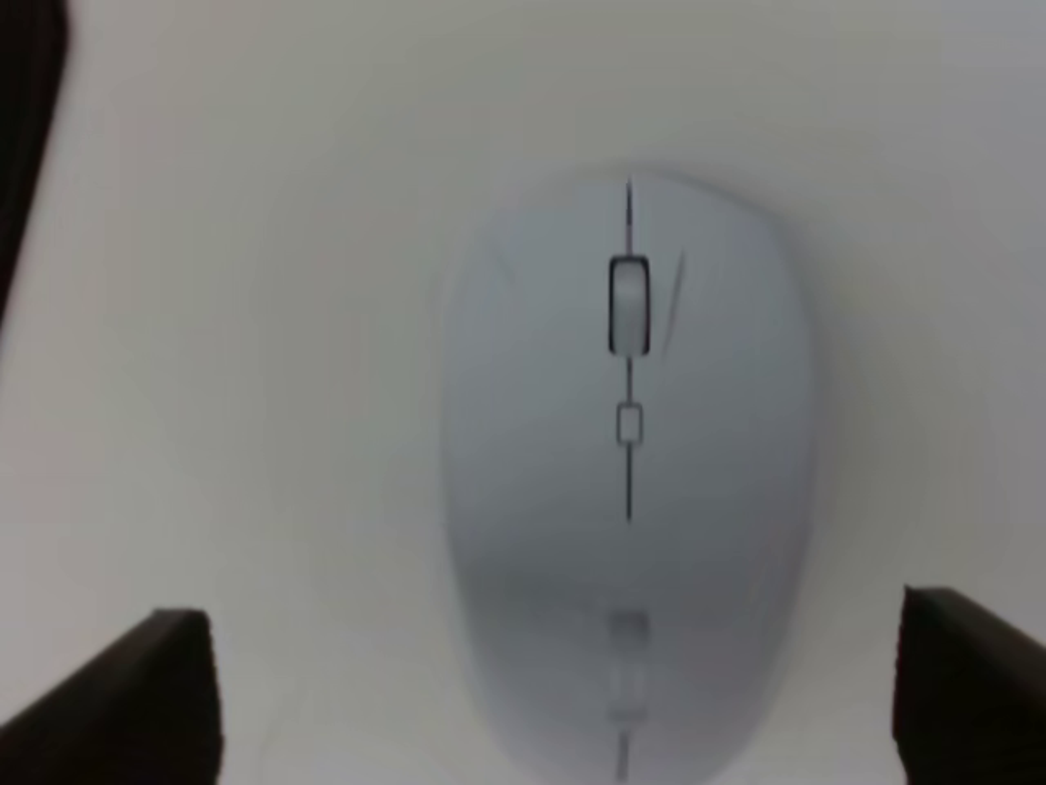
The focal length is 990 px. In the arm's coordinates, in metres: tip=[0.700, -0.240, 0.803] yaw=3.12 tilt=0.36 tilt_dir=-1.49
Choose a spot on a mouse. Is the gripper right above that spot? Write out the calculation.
Mouse: pixel (630, 493)
Spot straight below the gripper: (542, 557)
Offset right in the picture ≈ 0.016 m
Offset up in the picture ≈ 0.011 m
Picture right, in the arm's axes = (cos(yaw), sin(yaw)) = (cos(3.12), sin(3.12)) = (-1.000, 0.022)
Picture up, in the arm's axes = (-sin(yaw), cos(yaw)) = (-0.022, -1.000)
Move = offset right × picture right + offset up × picture up = 0.016 × (-1.000, 0.022) + 0.011 × (-0.022, -1.000) = (-0.016, -0.011) m
Target = tip + move = (0.700, -0.240) + (-0.016, -0.011) = (0.684, -0.251) m
Length of the move = √((-0.016)² + (-0.011)²) = 0.019 m
Lined up (within 0.02 m)? 0.019 < 0.02, so yes
